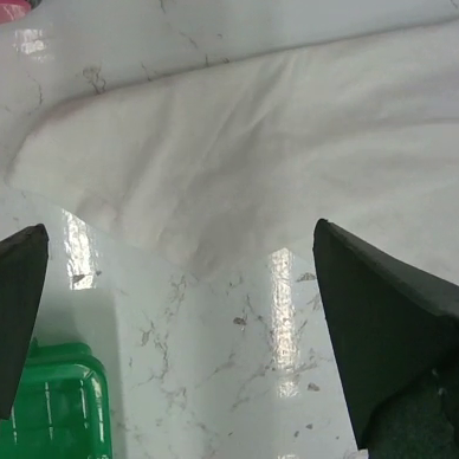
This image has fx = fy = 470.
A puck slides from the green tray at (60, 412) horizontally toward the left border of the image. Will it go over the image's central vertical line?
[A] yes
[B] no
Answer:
B
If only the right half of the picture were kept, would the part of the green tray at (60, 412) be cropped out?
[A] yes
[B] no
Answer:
A
